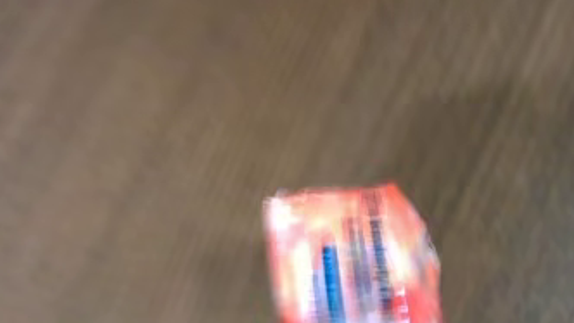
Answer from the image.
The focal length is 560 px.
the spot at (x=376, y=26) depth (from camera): 177 millimeters.
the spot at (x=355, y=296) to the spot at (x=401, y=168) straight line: 78 millimeters.
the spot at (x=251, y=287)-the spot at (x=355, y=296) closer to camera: The spot at (x=355, y=296).
